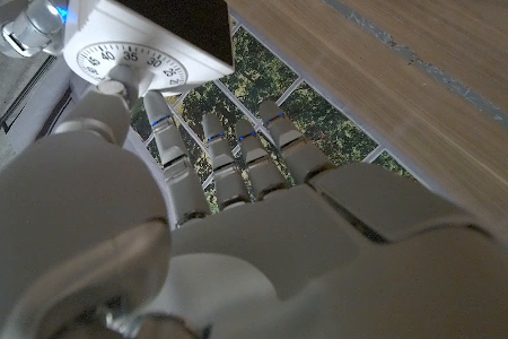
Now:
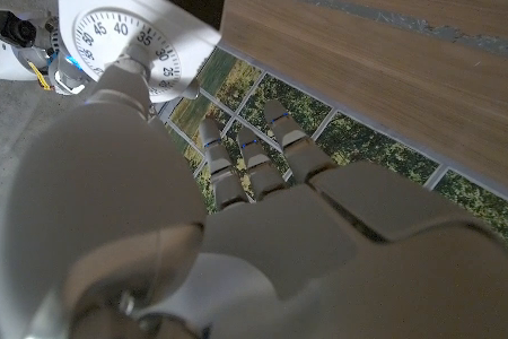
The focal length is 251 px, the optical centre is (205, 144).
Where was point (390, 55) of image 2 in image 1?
[355, 51]
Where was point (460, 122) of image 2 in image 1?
[400, 120]
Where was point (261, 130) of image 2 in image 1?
[228, 88]
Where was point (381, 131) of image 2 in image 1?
[337, 107]
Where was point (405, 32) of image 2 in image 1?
[372, 38]
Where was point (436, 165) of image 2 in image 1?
[375, 145]
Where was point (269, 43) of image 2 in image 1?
out of view
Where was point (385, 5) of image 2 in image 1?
[358, 8]
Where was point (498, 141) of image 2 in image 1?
[424, 141]
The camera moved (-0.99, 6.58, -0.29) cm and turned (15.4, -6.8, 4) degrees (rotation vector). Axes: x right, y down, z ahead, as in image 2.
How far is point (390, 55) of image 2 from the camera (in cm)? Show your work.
Match in image 1: (355, 51)
Lens distortion: small, but non-square pixels can throw off triangulation
Depth by eye ≈ 31.6 cm
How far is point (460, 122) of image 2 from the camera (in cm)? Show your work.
Match in image 1: (400, 120)
Lens distortion: small
With the camera's turn undone = (400, 120) rotated by (-15.4, 6.8, -4) degrees = (454, 173)
Disparity in y = 173 − 122 = 51 px
Pixels from centre = 173 − 144 = 29 px
Depth = (focal length × move down − pixels from centre × move ahead) ÷ disparity = (251 × 6.58 − 29 × (-0.29)) ÷ 51 = (1651.58 − (-8.41)) ÷ 51 = 1659.99 ÷ 51 = 32.5 cm
